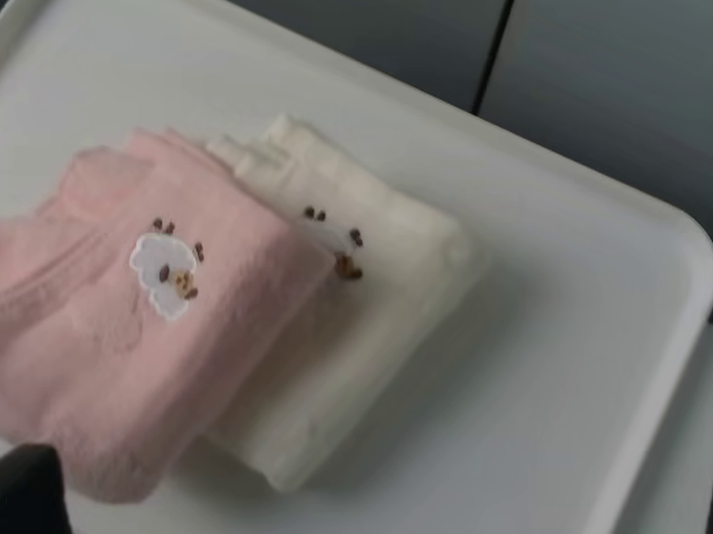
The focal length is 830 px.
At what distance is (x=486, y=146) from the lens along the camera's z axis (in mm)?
426

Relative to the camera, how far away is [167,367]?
31.6 cm

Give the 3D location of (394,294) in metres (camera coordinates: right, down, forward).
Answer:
(0.016, 0.012, 0.352)

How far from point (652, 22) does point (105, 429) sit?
0.961 ft

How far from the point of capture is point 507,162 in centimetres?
42.4

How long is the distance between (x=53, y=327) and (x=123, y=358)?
0.04 meters

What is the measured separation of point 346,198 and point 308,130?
0.183ft

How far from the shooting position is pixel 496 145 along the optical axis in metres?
0.42

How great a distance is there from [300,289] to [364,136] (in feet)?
0.42

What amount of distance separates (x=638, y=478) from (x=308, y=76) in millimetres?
256

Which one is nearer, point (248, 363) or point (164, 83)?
point (248, 363)

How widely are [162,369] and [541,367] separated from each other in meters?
0.18

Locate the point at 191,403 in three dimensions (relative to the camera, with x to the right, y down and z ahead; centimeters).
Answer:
(-6.2, 5.2, 31.6)

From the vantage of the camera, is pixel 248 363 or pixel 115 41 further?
pixel 115 41

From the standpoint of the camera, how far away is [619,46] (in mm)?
402

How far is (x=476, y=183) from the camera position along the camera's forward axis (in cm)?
42.1

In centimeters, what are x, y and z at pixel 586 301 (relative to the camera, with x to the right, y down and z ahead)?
(11.2, 1.7, 40.3)

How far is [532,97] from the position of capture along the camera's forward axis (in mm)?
464

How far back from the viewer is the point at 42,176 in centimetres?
42.5

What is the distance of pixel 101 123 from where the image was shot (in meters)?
0.43

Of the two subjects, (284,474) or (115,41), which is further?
(115,41)
